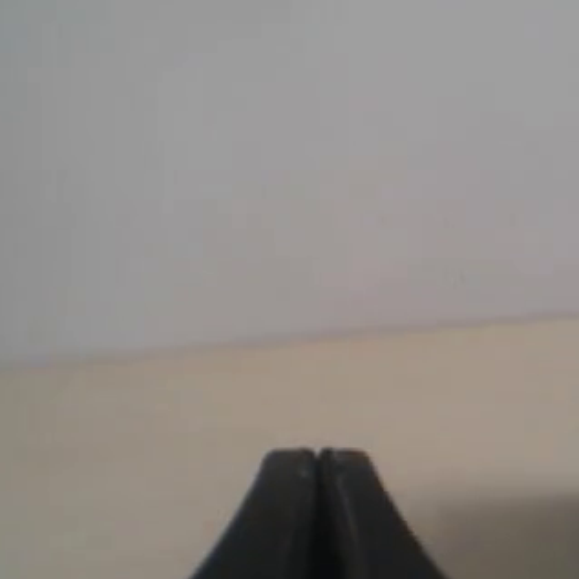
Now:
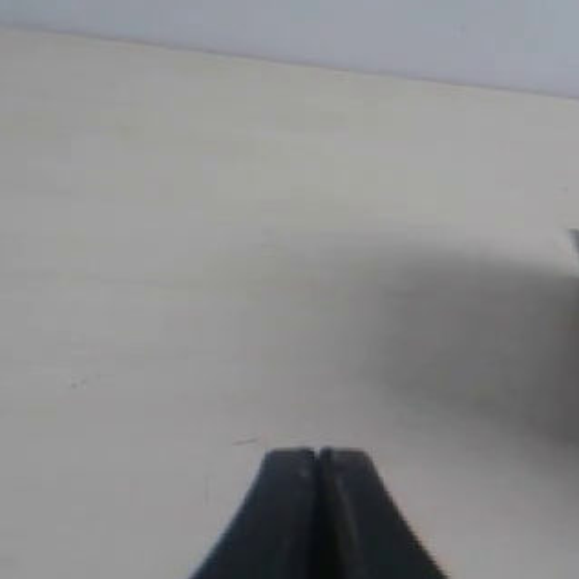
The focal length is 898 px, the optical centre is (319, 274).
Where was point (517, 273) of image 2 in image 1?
[564, 504]
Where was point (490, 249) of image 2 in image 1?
[532, 484]
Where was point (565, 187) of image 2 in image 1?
out of view
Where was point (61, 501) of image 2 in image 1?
out of view
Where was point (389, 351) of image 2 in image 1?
out of view
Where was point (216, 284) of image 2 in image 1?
out of view
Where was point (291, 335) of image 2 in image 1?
out of view
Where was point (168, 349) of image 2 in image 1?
out of view
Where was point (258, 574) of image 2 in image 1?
on the gripper
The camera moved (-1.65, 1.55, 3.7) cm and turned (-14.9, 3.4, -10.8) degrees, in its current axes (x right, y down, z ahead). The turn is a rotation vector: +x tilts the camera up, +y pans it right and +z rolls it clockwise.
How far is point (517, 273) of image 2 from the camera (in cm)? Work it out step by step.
Match in image 1: (564, 504)
Lens distortion: small
Corrected for the turn = (564, 504) rotated by (14.9, -3.4, 10.8) degrees = (476, 300)
Shift in x = 476 - 517 = -41 px
Pixels from centre = 476 - 319 = 157 px
Depth = (focal length * move right - pixels from centre * move ahead) / shift = (898 * (-1.65) - 157 * 3.7) / (-41) = (-1481.7 - 580.9) / (-41) = -2062.6 / (-41) = 50.3 cm
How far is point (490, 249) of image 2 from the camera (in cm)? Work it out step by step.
Match in image 1: (532, 484)
Lens distortion: small
Corrected for the turn = (532, 484) rotated by (14.9, -3.4, 10.8) degrees = (451, 277)
Shift in x = 451 - 490 = -39 px
Pixels from centre = 451 - 319 = 132 px
Depth = (focal length * move right - pixels from centre * move ahead) / shift = (898 * (-1.65) - 132 * 3.7) / (-39) = (-1481.7 - 488.4) / (-39) = -1970.1 / (-39) = 50.5 cm
